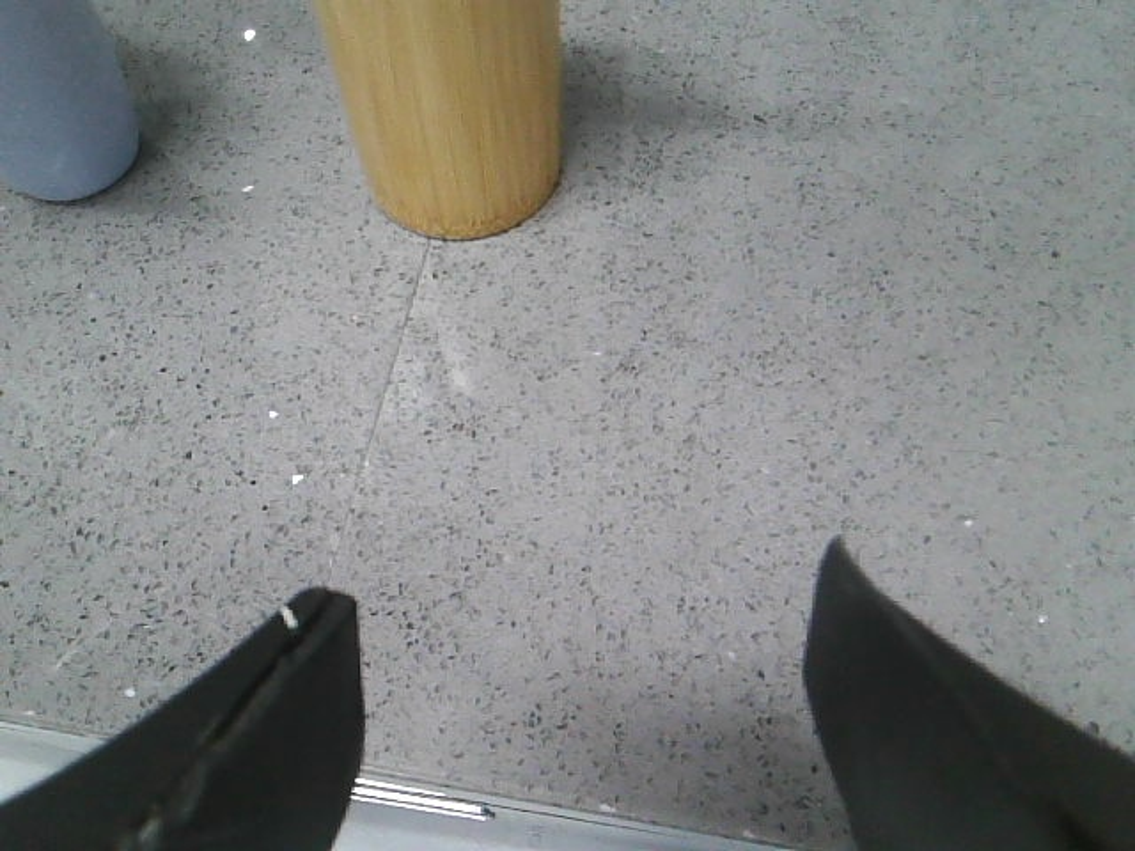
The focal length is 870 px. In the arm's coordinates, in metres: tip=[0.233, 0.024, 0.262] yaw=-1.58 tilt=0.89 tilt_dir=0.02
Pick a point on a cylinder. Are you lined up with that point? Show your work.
Cylinder: at (451, 109)
Spot straight below the gripper: (604, 791)
Offset right in the picture ≈ -0.042 m
Offset up in the picture ≈ 0.196 m
Picture right, in the arm's axes = (cos(yaw), sin(yaw)) = (cos(-1.58), sin(-1.58)) = (-0.009, -1.000)
Picture up, in the arm's axes = (-sin(yaw), cos(yaw)) = (1.000, -0.009)
Move = offset right × picture right + offset up × picture up = -0.042 × (-0.009, -1.000) + 0.196 × (1.000, -0.009) = (0.196, 0.040) m
Goal = tip + move = (0.233, 0.024) + (0.196, 0.040) = (0.429, 0.064) m
Length of the move = √(0.196² + 0.040²) = 0.200 m
Lined up (within 0.02 m)? 0.200 ≥ 0.02, so no
